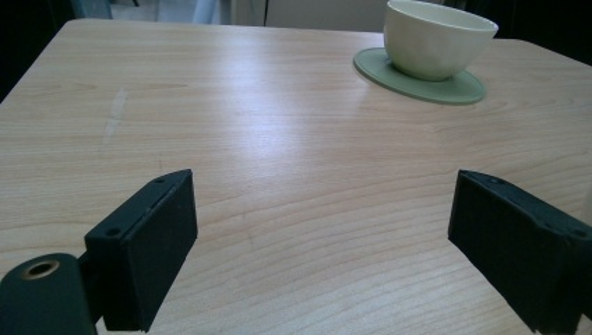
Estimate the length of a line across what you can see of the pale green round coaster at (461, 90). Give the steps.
Physical span ≈ 15.4 cm
Edge pixels: (353, 60), (483, 97)
Span in pixels = √((483 - 353)² + (97 - 60)²) = 135 px
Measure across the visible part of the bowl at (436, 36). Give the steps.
Physical span ≈ 10.2 cm
Edge pixels: (385, 30), (478, 54)
Span in pixels = √((478 - 385)² + (54 - 30)²) = 96 px
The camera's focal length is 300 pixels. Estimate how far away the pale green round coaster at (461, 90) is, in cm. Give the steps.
Distance from the camera = focal length · physical span / span in pixels = 300 · 15.4 / 135 = 34.2 cm
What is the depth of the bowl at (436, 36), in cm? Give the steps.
Distance from the camera = focal length · physical span / span in pixels = 300 · 10.2 / 96 = 31.9 cm
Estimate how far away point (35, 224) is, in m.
0.147
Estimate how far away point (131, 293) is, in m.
0.061
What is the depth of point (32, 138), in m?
0.194
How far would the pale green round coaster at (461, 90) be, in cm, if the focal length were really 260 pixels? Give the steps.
Distance from the camera = focal length · physical span / span in pixels = 260 · 15.4 / 135 = 29.7 cm
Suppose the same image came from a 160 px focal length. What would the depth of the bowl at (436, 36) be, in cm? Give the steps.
Distance from the camera = focal length · physical span / span in pixels = 160 · 10.2 / 96 = 17.0 cm
